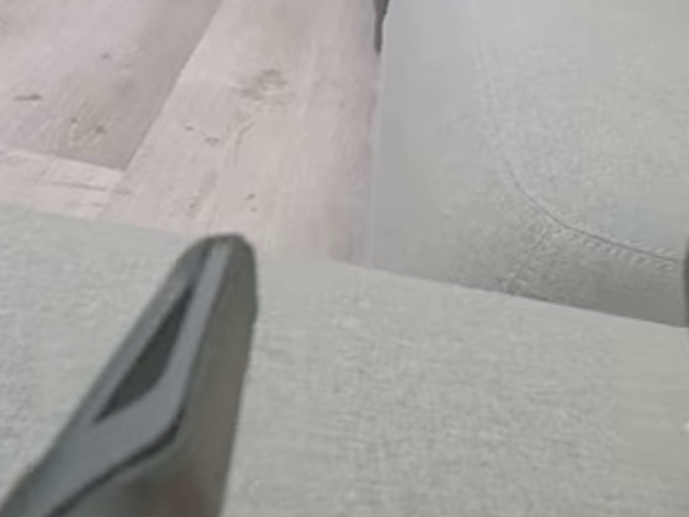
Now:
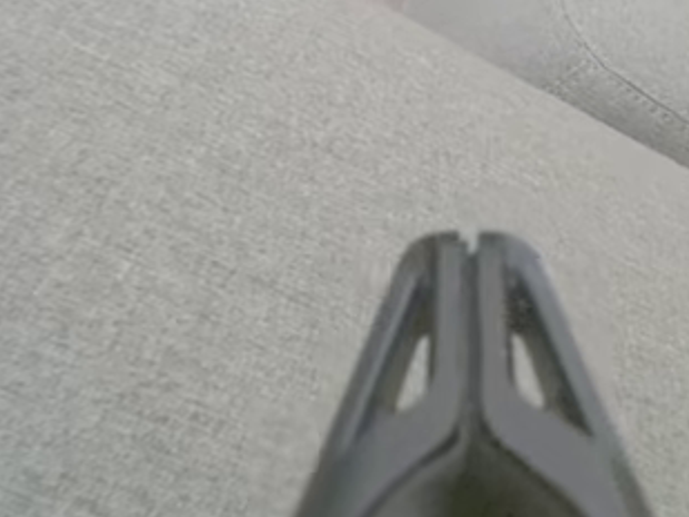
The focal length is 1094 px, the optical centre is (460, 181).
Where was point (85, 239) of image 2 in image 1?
out of view
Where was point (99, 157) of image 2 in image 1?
out of view
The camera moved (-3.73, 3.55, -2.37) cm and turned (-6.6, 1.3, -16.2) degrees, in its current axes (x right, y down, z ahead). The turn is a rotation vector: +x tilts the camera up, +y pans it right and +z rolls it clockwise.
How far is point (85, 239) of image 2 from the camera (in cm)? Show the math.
In image 1: out of view, so can't triangulate
Estimated depth ≈ 21.6 cm
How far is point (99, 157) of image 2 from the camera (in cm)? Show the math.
In image 1: out of view, so can't triangulate
Estimated depth ≈ 23.8 cm
